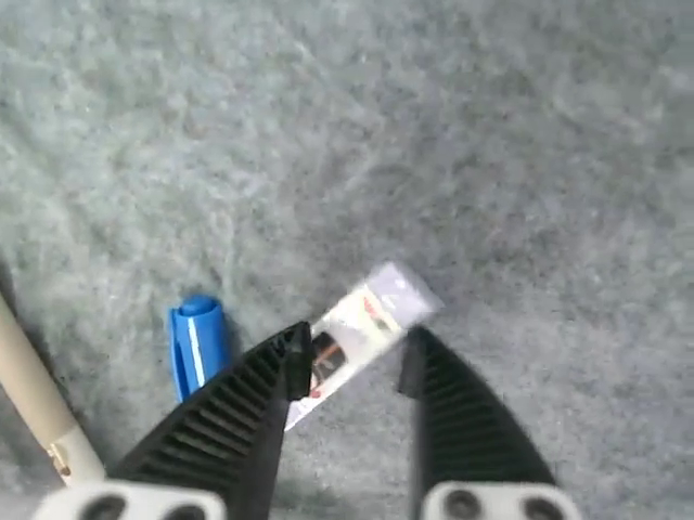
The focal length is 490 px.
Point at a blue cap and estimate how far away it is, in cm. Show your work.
Pixel: (201, 354)
Edge pixels: (170, 350), (226, 342)
Span in pixels = √((226 - 170)² + (350 - 342)²) = 57 px
Real span ≈ 1.5 cm
Distance = focal length × real span / span in pixels = 490 × 1.5 / 57 = 12.9 cm
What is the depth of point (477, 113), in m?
0.117
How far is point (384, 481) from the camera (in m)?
0.150
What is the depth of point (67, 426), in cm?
14.7
